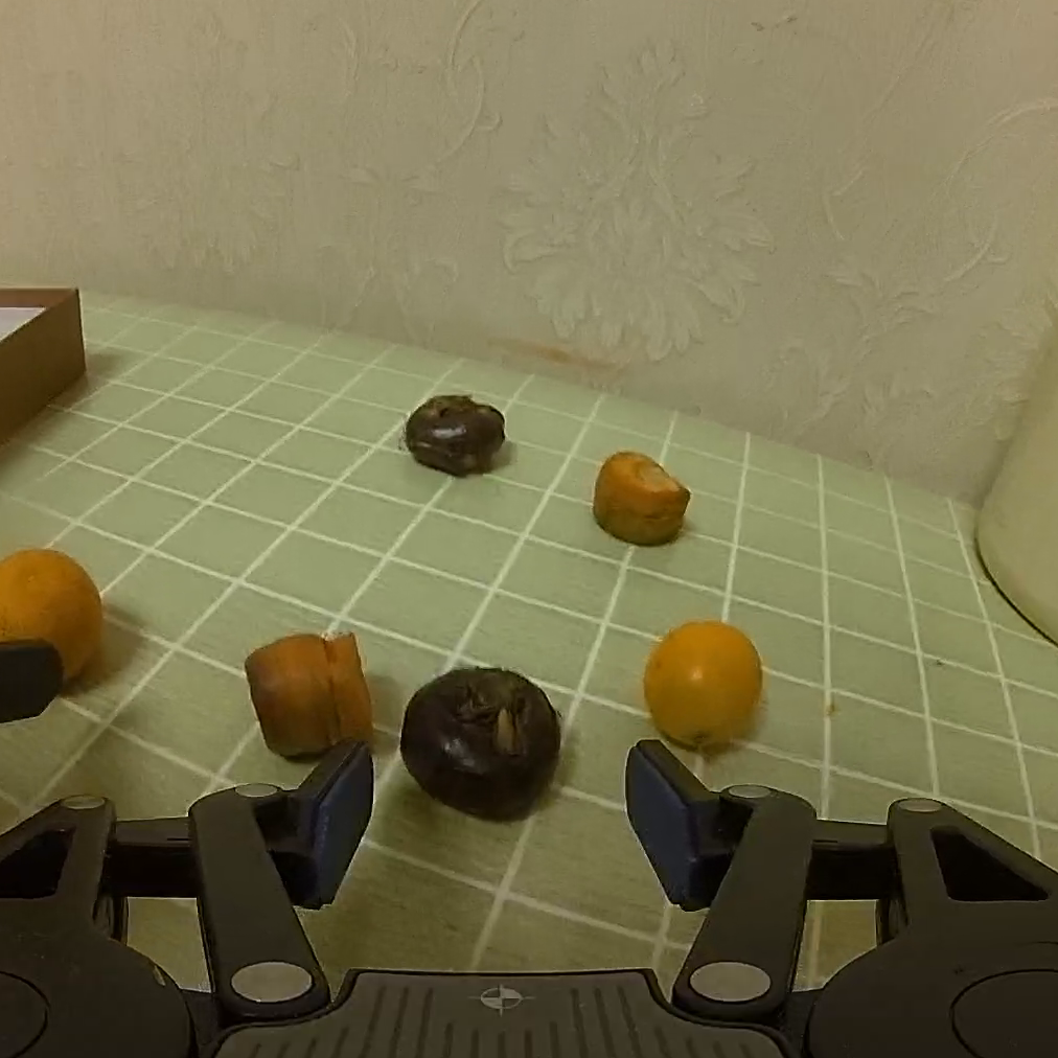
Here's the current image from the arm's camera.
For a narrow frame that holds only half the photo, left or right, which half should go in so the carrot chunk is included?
Left.
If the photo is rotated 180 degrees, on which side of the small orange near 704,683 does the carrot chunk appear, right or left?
Right.
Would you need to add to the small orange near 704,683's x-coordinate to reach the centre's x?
No.
